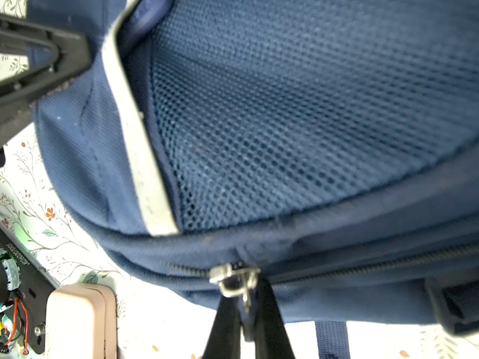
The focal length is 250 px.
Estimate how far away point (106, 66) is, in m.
0.09
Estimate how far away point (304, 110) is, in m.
0.06
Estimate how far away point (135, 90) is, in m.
0.09
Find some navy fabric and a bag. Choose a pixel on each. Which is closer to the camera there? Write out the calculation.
Navy fabric: pixel (331, 332), depth ≈ 18.6 cm
Bag: pixel (341, 130), depth ≈ 5.7 cm
Depths: 5.7 < 18.6
Closer to the camera: bag
